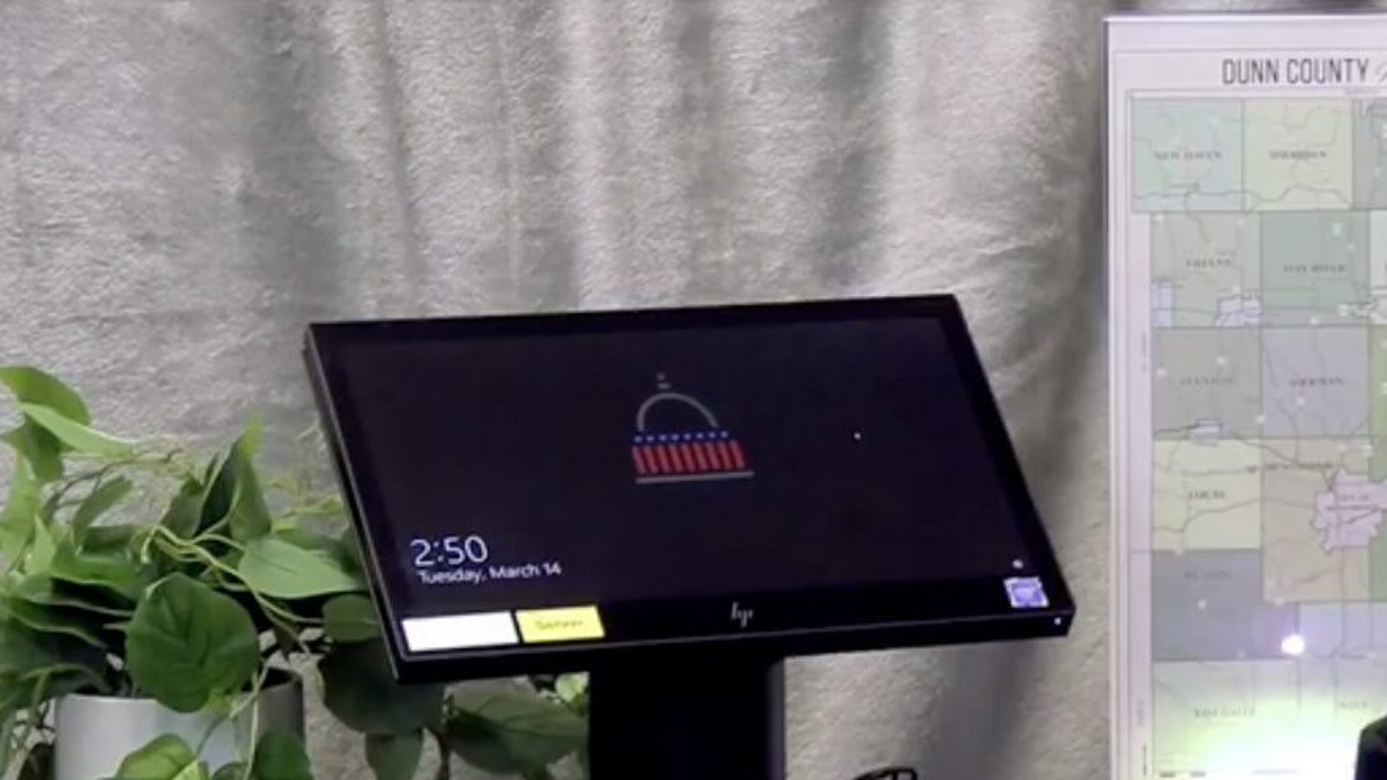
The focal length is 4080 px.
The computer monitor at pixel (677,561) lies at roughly 2.0 m from the camera.
